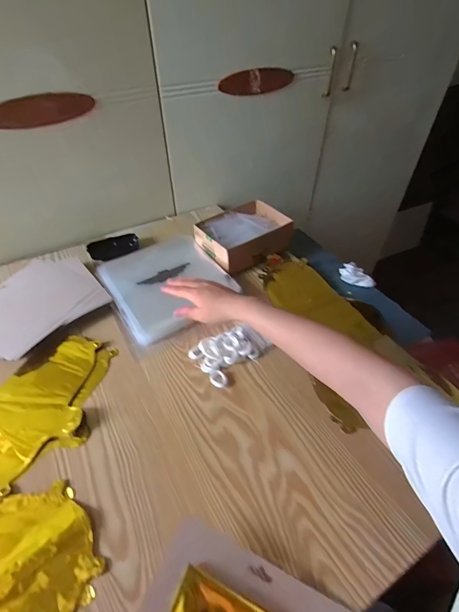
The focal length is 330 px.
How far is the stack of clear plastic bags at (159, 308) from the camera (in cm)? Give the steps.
Edge pixels: (127, 329), (226, 272)
True span ~ 23.1 cm
Span in pixels = sqrt((226 - 127)**2 + (329 - 272)**2) = 114 px
Depth = focal length * true span / span in pixels = 330 * 23.1 / 114 = 66.9 cm
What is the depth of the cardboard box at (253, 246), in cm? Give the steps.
Edge pixels: (208, 256), (290, 218)
True span ~ 19.8 cm
Span in pixels = sqrt((290 - 208)**2 + (256 - 218)**2) = 90 px
Depth = focal length * true span / span in pixels = 330 * 19.8 / 90 = 72.6 cm
